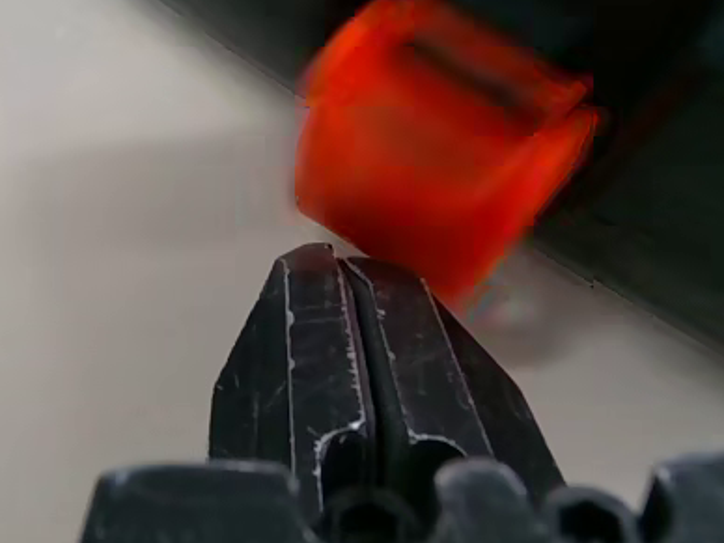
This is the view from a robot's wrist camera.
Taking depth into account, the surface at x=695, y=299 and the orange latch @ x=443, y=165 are 41 millimeters apart.
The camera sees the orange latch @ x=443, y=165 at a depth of 84 millimeters.
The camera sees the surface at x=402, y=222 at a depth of 91 millimeters.
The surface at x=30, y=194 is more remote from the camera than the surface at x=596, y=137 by 28 millimeters.
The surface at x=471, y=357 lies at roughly 75 millimeters from the camera.
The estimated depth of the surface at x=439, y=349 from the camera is 74 millimeters.
